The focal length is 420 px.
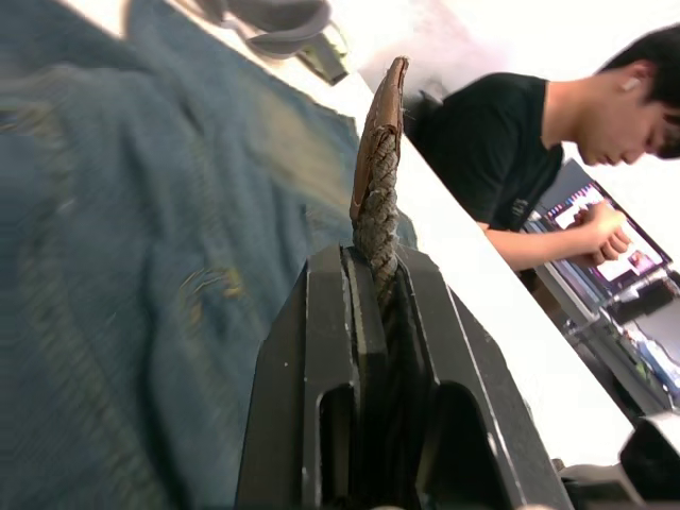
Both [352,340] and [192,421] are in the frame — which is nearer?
[352,340]

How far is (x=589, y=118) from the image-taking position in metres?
0.82

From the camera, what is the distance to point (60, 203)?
0.17 m

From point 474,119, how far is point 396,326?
881mm

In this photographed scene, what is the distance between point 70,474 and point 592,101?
38.24 inches

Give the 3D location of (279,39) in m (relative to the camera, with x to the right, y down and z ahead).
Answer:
(-0.077, -0.280, 0.545)

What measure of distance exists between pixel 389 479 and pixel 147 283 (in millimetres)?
163

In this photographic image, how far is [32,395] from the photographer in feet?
0.44

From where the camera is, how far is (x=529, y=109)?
0.84 m

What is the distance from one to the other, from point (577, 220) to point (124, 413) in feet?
3.56

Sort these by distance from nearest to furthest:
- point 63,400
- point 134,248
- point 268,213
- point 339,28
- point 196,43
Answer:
1. point 63,400
2. point 134,248
3. point 268,213
4. point 196,43
5. point 339,28

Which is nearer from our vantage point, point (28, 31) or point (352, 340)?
point (352, 340)

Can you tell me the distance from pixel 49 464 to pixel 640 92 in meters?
1.00

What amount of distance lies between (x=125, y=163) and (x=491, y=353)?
20.2cm

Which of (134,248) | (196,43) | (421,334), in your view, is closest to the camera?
(421,334)

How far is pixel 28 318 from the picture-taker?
147 mm

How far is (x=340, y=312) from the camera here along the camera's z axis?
6.5 centimetres

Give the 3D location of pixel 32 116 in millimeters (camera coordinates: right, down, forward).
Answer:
(-116, -53, 158)

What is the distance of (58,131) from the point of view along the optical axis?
0.544ft

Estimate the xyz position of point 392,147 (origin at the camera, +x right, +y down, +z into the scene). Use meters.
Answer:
(0.011, -0.022, 0.088)

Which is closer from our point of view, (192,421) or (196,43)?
(192,421)

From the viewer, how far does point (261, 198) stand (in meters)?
0.31

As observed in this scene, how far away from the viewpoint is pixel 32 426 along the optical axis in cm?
13.1
